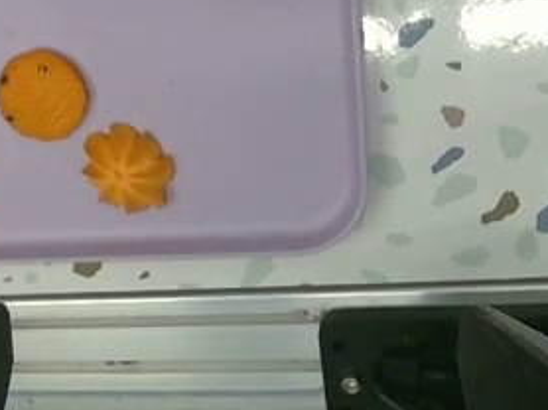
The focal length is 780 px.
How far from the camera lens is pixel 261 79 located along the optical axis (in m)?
0.334

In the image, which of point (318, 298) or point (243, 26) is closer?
point (243, 26)

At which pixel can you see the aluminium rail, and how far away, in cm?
[188,341], 40.1 cm

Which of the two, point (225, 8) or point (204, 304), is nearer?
point (225, 8)

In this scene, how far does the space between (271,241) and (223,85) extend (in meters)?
0.077

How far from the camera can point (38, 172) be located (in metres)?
0.367

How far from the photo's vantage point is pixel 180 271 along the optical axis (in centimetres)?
38.5

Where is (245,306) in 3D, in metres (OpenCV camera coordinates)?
(-0.015, 0.051, 0.387)

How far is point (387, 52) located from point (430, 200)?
0.229 ft

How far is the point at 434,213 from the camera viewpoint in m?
0.353

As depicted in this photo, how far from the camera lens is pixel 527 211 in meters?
0.347

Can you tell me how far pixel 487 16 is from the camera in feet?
1.031

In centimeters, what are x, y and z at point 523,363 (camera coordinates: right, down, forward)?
(3.7, 2.4, 11.7)

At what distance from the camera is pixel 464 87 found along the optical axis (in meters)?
0.328

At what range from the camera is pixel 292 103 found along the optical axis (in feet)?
1.105

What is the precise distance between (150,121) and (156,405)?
6.43 inches

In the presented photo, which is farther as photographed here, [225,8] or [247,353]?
[247,353]

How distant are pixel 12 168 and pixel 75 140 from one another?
37mm
